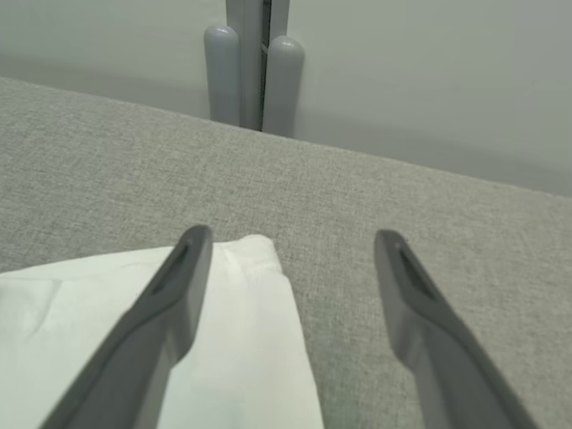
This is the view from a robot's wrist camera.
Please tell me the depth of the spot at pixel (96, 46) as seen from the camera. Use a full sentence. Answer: The distance from the camera to the spot at pixel (96, 46) is 46.7 centimetres.
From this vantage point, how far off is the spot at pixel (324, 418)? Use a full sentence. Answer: The z-distance from the camera to the spot at pixel (324, 418) is 13.8 centimetres.
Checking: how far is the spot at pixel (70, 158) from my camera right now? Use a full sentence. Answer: The depth of the spot at pixel (70, 158) is 19.6 centimetres.
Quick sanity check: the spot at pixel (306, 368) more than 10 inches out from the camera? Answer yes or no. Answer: No.
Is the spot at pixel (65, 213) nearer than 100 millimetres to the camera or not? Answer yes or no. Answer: No.
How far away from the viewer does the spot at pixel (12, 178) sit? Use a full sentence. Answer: The spot at pixel (12, 178) is at a depth of 18.5 centimetres.
